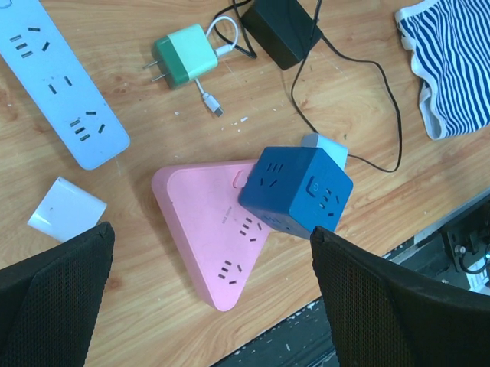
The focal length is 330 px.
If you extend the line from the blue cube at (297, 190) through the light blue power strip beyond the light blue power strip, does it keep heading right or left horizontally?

left

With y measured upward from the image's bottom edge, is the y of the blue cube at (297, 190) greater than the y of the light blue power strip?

no

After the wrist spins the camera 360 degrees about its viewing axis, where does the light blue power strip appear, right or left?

left

